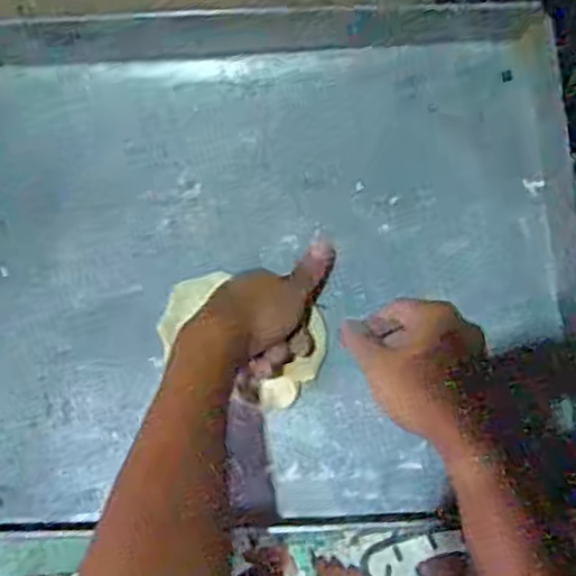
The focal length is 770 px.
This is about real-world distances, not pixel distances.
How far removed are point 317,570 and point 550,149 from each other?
0.375 meters

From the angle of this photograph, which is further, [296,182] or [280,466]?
[296,182]

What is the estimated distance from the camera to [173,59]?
0.682 meters

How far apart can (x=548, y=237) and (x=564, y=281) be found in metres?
0.037

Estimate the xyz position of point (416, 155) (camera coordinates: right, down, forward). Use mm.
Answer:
(109, -109, 660)

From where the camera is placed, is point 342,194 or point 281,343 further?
point 342,194

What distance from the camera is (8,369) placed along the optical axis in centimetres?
59.8

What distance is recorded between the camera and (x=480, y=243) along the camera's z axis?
61.9 centimetres

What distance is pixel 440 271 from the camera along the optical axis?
2.040 feet

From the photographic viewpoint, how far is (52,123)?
0.662m

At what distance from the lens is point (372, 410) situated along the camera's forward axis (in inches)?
22.72

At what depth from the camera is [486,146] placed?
2.110ft

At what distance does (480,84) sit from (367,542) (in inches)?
15.12

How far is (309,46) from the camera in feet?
2.264

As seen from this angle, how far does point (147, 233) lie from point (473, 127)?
284mm

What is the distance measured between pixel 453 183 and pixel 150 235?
253 millimetres

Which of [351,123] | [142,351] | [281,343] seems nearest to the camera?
[281,343]

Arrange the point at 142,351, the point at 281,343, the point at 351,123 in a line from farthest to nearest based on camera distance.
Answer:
1. the point at 351,123
2. the point at 142,351
3. the point at 281,343

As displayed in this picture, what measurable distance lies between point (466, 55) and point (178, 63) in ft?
0.796

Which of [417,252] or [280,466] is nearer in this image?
[280,466]

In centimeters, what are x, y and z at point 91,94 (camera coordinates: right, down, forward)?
(-16.4, -15.9, 66.9)

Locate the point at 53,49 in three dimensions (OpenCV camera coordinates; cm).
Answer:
(-19.4, -19.4, 66.8)

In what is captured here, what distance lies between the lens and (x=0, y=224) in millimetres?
634
